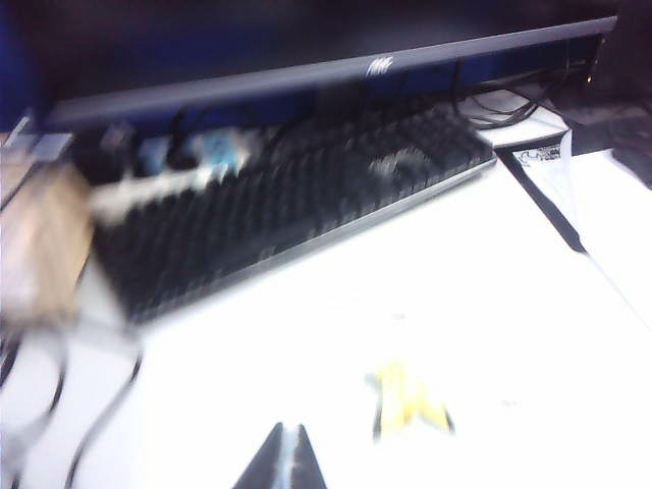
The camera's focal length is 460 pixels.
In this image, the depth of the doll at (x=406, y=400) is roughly 0.357 m.
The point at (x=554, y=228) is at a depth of 0.494 m.
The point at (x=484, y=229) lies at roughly 0.493 m from the camera.
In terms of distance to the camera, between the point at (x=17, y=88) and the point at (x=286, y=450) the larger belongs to the point at (x=17, y=88).
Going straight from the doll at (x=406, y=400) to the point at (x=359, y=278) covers 0.129 m.
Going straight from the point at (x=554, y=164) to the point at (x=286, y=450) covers 0.577 m.
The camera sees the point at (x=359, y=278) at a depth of 0.446 m.
